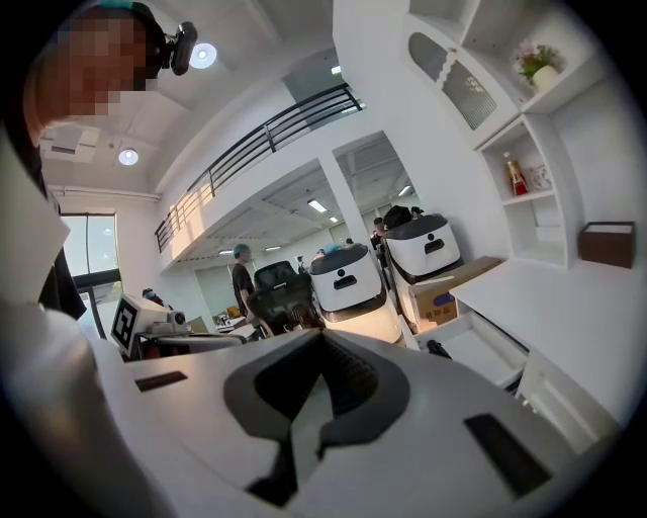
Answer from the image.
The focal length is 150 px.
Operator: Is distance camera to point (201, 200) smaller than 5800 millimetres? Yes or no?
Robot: Yes.
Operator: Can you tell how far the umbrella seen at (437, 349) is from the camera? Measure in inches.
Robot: The depth is 17.0 inches.
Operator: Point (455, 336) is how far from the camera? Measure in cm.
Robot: About 47.9 centimetres from the camera.
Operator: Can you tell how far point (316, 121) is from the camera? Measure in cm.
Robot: Its depth is about 208.5 centimetres.
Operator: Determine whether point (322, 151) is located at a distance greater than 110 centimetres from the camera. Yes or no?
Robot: Yes.
